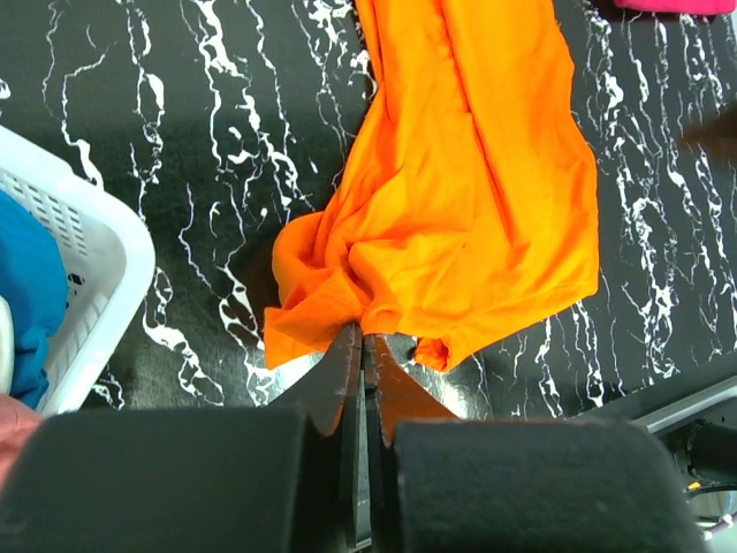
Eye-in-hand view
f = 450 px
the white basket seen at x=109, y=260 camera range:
26.6 cm
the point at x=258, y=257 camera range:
36.2 cm
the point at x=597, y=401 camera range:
48.4 cm
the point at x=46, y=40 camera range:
31.7 cm
